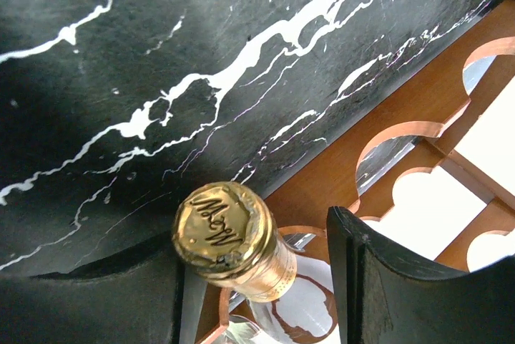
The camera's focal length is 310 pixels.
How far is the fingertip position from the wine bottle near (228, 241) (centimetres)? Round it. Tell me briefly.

The straight-line distance between the gripper tips and the wine bottle near (228, 241) is 7 cm.

